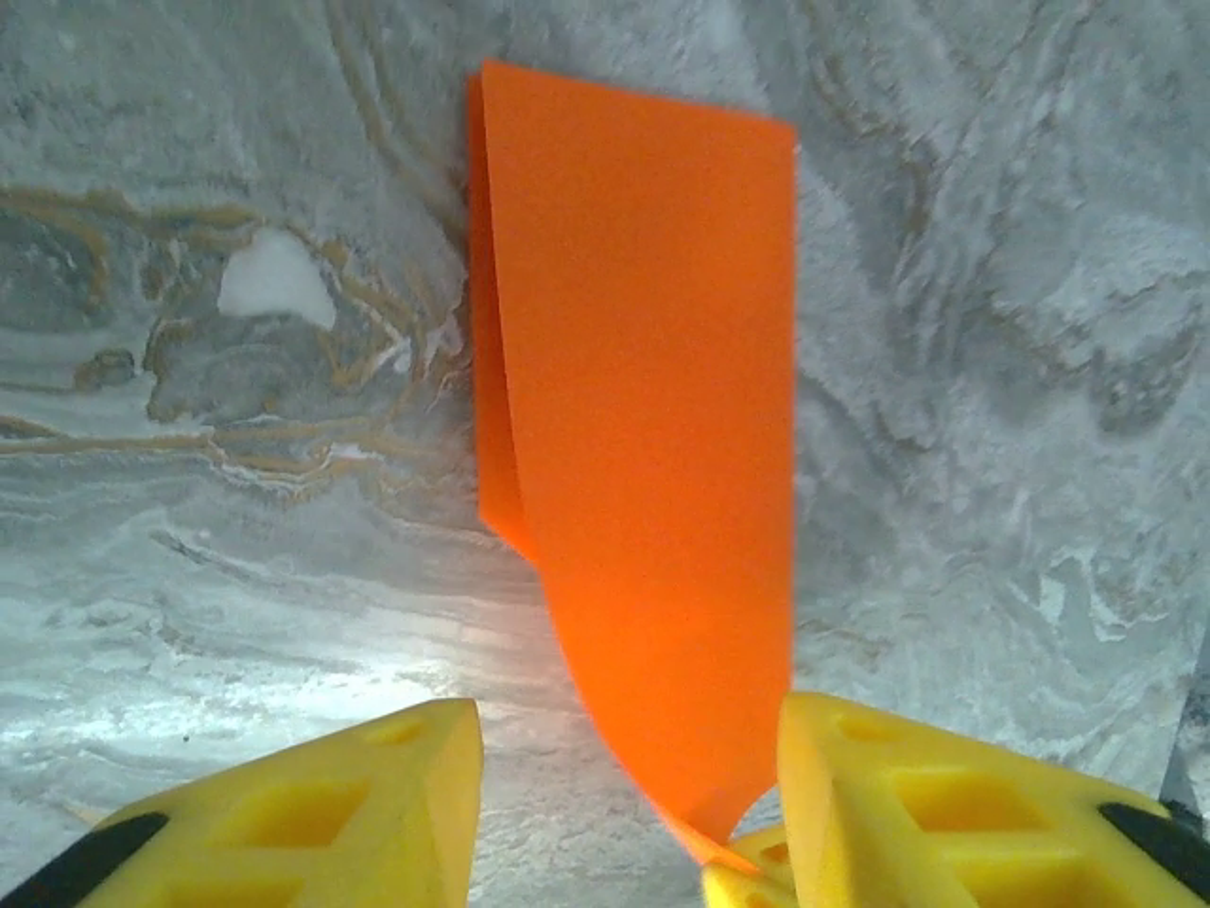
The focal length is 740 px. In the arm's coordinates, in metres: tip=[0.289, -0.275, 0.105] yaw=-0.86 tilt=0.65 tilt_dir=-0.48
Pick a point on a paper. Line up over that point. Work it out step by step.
Paper: at (643, 419)
Spot straight below the gripper: (390, 539)
Error right in the picture ≈ 0.068 m
Error up in the picture ≈ 0.021 m
Picture right, in the arm's axes = (cos(yaw), sin(yaw)) = (cos(-0.86), sin(-0.86)) = (0.652, -0.758)
Picture up, in the arm's axes = (-sin(yaw), cos(yaw)) = (0.758, 0.652)
Move = error right × picture right + error up × picture up = 0.068 × (0.652, -0.758) + 0.021 × (0.758, 0.652) = (0.060, -0.038) m
New position = tip + move = (0.289, -0.275) + (0.060, -0.038) = (0.349, -0.313) m
Distance to move = √(0.060² + (-0.038)²) = 0.071 m
Already lined up (within 0.02 m)? 0.071 ≥ 0.02, so no
